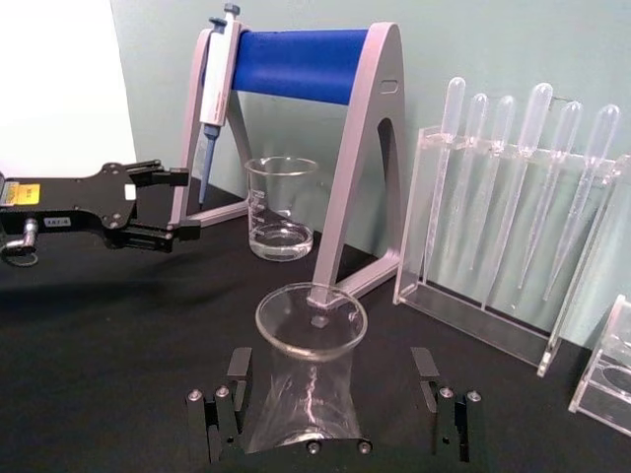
flask in view = yes
